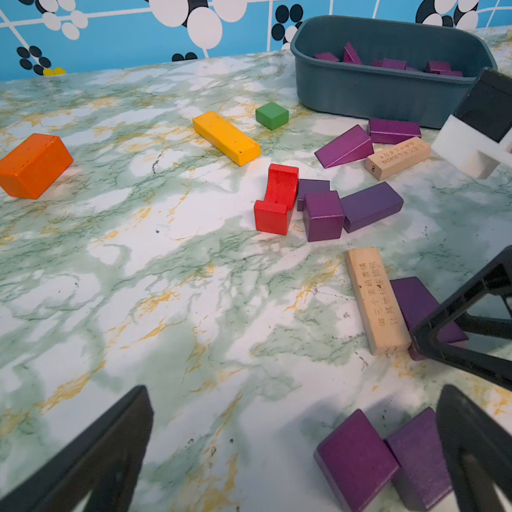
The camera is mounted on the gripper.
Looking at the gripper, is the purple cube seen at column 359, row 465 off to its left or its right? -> right
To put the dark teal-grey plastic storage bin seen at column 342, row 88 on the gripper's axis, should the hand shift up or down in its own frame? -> up
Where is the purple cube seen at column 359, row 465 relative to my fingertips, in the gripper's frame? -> 34 millimetres right / 70 millimetres down / 17 millimetres forward
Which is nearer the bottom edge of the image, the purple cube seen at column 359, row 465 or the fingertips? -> the purple cube seen at column 359, row 465
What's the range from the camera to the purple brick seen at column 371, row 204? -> 271 millimetres
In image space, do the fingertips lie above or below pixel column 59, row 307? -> below
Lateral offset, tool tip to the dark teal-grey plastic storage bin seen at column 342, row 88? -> 65 millimetres right
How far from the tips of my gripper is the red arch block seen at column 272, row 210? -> 164 millimetres
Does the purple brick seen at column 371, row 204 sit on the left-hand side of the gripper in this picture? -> no
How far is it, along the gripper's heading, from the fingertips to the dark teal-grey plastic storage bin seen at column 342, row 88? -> 327 millimetres
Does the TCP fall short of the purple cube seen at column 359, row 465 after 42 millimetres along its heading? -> no
